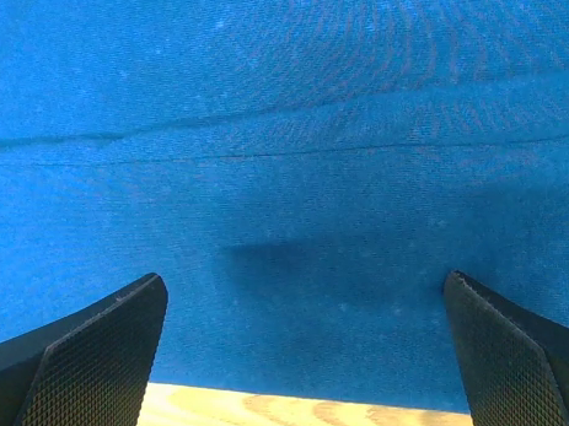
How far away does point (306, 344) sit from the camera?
173 millimetres

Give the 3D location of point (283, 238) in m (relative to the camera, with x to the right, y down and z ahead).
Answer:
(0.000, 0.009, 0.165)

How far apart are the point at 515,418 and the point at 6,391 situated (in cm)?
9.2

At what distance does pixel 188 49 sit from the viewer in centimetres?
15.8

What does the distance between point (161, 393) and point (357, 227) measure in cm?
11.6

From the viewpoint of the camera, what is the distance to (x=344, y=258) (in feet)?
0.52

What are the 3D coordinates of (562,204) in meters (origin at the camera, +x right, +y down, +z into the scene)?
(0.079, -0.002, 0.130)

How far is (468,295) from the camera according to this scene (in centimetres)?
12.3

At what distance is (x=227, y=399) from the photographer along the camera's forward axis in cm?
19.4

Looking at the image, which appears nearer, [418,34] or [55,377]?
[55,377]

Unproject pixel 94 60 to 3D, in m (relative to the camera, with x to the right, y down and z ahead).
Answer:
(-0.066, -0.053, 0.172)

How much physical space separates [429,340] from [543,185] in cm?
6.1

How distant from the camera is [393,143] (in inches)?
5.62

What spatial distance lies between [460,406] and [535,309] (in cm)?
4.4

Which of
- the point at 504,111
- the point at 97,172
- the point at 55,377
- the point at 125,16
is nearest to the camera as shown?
the point at 55,377

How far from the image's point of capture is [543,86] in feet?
0.41

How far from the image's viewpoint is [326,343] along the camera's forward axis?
0.558ft

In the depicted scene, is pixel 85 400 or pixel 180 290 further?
pixel 180 290

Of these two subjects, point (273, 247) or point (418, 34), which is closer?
point (418, 34)

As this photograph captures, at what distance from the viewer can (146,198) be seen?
0.593 ft

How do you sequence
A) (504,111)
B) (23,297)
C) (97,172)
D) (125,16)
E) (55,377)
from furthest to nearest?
(23,297)
(97,172)
(125,16)
(504,111)
(55,377)

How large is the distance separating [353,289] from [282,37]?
0.273 ft

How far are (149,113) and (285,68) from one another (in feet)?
0.17
